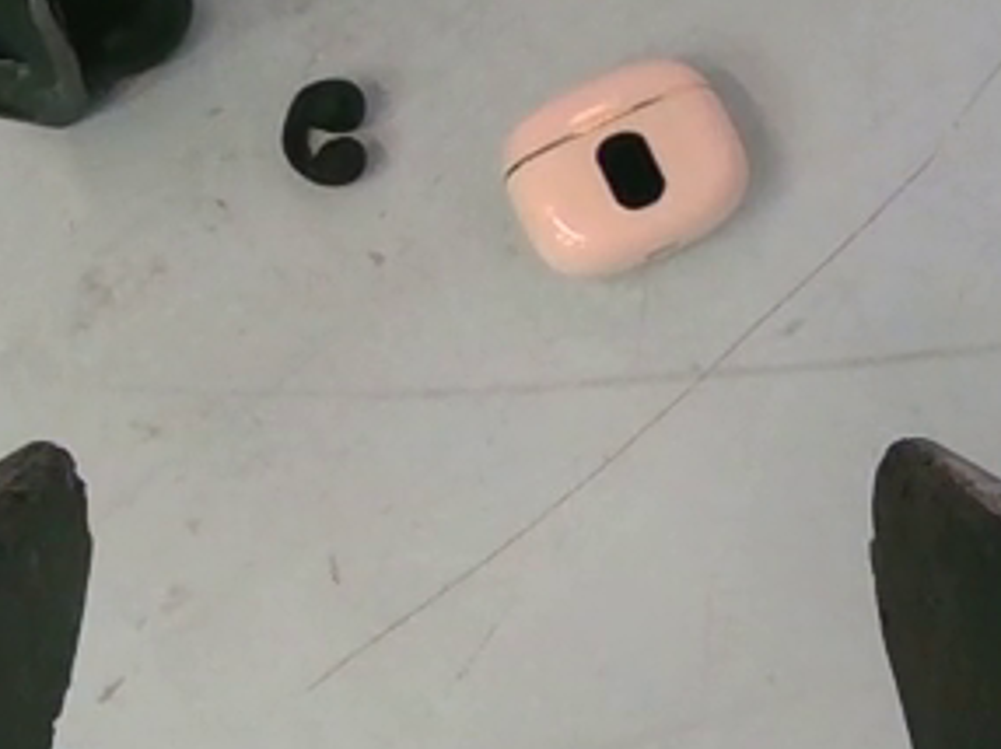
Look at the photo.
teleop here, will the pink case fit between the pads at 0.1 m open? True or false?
true
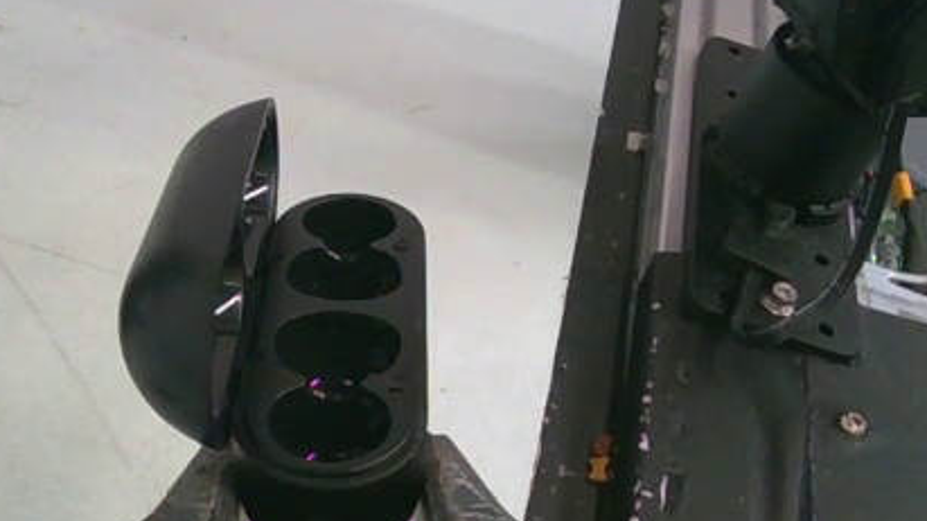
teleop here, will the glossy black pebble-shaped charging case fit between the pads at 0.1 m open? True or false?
true
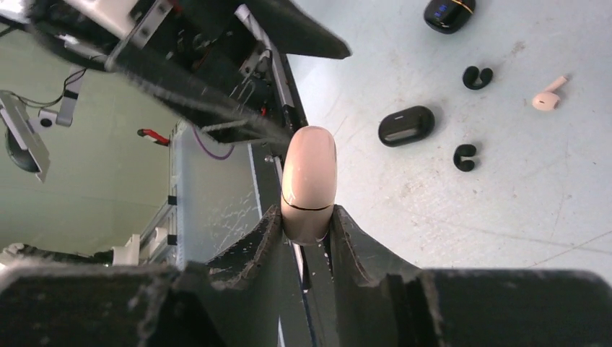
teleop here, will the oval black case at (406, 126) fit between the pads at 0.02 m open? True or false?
false
